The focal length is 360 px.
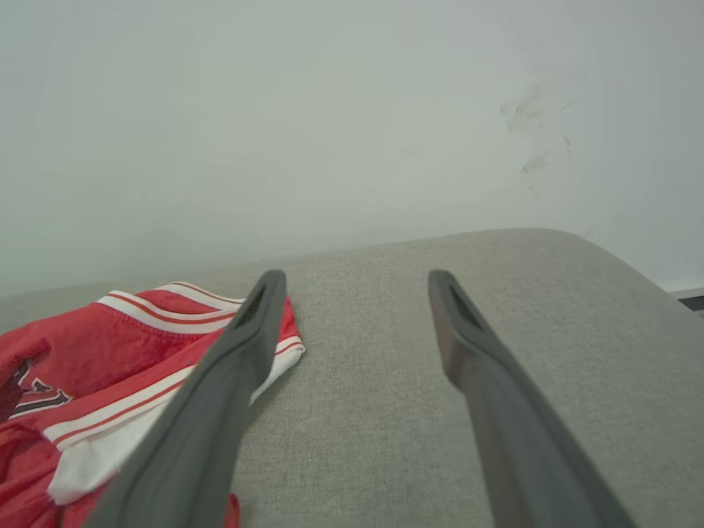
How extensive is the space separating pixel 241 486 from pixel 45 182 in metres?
0.62

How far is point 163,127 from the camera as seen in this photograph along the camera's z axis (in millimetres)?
529

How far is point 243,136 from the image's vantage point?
1.775ft

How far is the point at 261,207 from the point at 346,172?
15.3 cm

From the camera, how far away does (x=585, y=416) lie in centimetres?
21.6

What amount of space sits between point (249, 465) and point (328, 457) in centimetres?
4.6

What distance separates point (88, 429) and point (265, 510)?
0.367 feet

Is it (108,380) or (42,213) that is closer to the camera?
(108,380)

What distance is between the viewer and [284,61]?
1.620 feet

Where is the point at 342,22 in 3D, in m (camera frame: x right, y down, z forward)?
(-0.013, -0.325, 0.474)

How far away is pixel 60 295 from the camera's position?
1.430 ft

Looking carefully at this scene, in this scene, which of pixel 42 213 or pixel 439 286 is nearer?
pixel 439 286

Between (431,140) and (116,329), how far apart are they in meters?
0.48

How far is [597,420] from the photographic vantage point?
21.3cm

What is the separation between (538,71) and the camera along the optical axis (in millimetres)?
514

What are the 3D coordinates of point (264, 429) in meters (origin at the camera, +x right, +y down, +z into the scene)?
(-0.056, 0.105, 0.228)

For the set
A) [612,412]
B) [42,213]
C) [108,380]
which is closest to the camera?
[612,412]

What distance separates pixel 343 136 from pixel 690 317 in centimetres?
45.9

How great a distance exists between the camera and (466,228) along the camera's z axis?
632mm

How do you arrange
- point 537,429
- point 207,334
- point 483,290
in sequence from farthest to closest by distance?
point 483,290 > point 207,334 > point 537,429

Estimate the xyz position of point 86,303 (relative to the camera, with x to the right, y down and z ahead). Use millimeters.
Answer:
(-299, 44, 398)

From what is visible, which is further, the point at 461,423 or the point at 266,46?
the point at 266,46

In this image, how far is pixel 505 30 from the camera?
485mm
